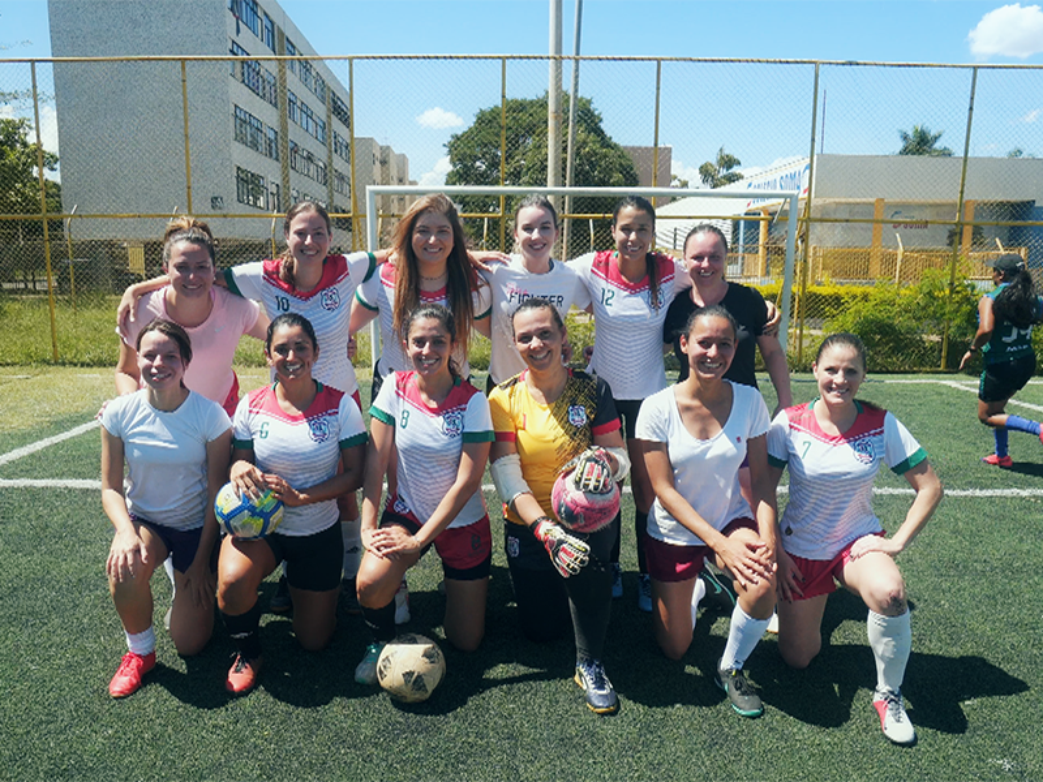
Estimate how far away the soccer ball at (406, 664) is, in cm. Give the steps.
Opposite edges: (410, 633), (410, 702)
Real size ≈ 27.0 cm
Size in the image = 702 − 633 = 69 px
Focal length ≈ 720 px
Depth = focal length × real size / size in the image = 720 × 27.0 / 69 = 281.7 cm
